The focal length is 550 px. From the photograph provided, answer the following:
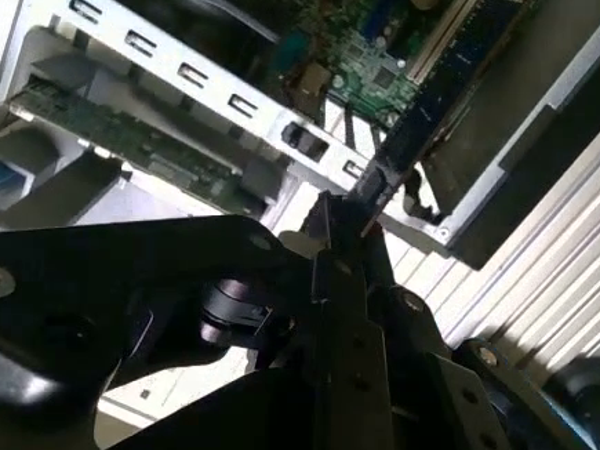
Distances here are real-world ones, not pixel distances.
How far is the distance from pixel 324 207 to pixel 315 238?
0.013 m

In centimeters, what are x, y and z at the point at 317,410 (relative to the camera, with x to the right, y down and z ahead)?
(0.2, 2.5, 7.3)

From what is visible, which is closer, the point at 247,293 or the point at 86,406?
the point at 86,406

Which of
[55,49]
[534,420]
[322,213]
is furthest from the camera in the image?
[55,49]

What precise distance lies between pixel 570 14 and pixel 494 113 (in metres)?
0.064

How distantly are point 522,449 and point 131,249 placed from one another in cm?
7.8

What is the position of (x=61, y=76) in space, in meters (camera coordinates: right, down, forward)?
(-0.151, -0.094, 0.360)

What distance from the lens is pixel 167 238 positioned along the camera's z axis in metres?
0.098

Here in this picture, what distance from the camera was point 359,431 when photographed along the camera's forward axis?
0.071 meters

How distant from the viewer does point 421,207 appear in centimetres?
25.5

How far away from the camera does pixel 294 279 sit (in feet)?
0.370

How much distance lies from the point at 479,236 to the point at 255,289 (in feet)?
0.542

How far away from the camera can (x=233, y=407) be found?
7.8cm

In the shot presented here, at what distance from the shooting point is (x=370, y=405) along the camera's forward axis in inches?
3.02

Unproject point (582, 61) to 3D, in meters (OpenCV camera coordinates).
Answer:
(0.112, -0.065, 0.213)

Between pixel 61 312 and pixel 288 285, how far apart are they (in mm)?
47

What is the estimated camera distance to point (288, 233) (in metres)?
0.131

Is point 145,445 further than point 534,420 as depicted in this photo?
No

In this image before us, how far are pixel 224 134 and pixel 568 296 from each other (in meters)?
0.310

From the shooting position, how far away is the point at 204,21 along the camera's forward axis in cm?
22.8

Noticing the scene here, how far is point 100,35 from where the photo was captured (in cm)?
21.5

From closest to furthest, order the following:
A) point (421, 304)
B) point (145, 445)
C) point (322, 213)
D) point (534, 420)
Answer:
point (145, 445) → point (534, 420) → point (421, 304) → point (322, 213)

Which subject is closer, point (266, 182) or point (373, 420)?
point (373, 420)
